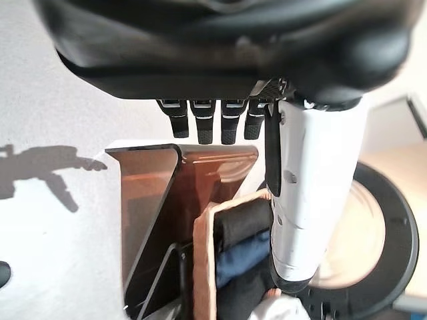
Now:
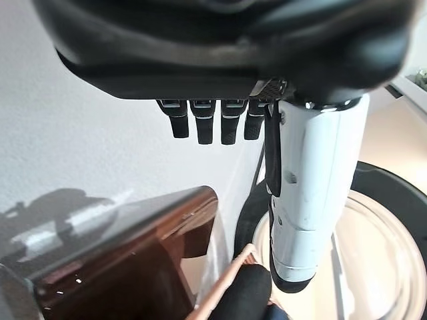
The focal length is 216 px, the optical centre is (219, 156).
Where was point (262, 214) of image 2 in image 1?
hidden
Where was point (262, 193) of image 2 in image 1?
hidden
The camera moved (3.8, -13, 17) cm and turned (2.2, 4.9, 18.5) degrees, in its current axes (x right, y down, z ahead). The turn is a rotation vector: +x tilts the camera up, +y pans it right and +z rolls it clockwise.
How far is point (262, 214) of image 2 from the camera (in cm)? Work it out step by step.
In image 1: hidden, so can't triangulate
Estimated depth ≈ 53.4 cm
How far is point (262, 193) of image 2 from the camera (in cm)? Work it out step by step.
In image 1: hidden, so can't triangulate
Estimated depth ≈ 56.1 cm
